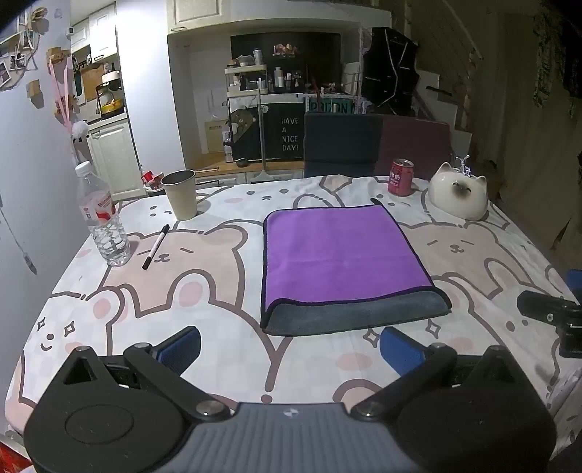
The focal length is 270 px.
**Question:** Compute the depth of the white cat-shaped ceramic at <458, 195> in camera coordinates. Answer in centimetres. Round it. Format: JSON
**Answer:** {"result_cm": 57}

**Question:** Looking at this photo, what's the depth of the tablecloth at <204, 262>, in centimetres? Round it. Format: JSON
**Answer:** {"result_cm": 49}

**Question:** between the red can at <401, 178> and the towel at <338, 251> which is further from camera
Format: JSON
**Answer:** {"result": "red can"}

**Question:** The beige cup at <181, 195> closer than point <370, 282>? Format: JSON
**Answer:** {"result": false}

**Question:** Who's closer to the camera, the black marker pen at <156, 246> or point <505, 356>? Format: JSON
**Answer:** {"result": "point <505, 356>"}

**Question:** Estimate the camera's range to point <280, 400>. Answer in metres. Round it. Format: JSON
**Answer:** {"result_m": 0.30}

